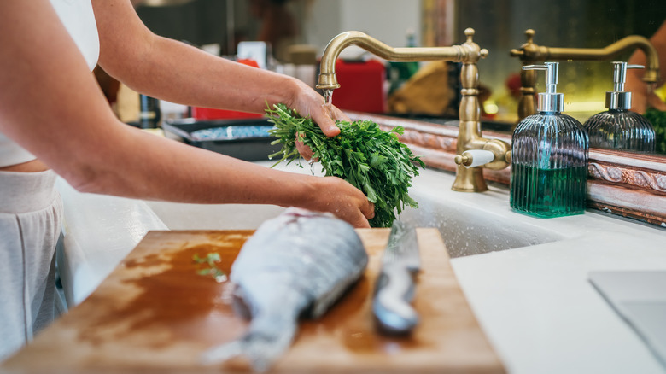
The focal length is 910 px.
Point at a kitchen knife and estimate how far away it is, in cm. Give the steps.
Position in the image: (397, 281)
Opposite edges: (392, 333), (403, 223)
Size in pixels = √((403 - 392)² + (333 - 223)²) = 111 px
Actual size ≈ 11.4 cm
Distance = focal length · actual size / size in pixels = 910 · 11.4 / 111 = 93.5 cm
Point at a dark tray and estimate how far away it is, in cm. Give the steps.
Position in the image: (228, 142)
Opposite edges: (162, 126), (281, 147)
Size in pixels = √((281 - 162)² + (147 - 126)²) = 121 px
Actual size ≈ 23.2 cm
Distance = focal length · actual size / size in pixels = 910 · 23.2 / 121 = 174.5 cm
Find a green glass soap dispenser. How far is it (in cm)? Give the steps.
Position in the image: (548, 156)
Opposite edges: (548, 216), (550, 62)
Size in pixels = √((550 - 548)² + (216 - 62)²) = 154 px
Actual size ≈ 21.7 cm
Distance = focal length · actual size / size in pixels = 910 · 21.7 / 154 = 128.2 cm
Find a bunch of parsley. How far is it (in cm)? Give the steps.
Position in the image: (353, 159)
Opposite edges: (266, 111), (417, 205)
Size in pixels = √((417 - 266)² + (205 - 111)²) = 178 px
Actual size ≈ 23.7 cm
Distance = focal length · actual size / size in pixels = 910 · 23.7 / 178 = 121.2 cm
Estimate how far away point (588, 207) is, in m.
1.317
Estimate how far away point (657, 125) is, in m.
1.265
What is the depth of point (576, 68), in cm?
139.2
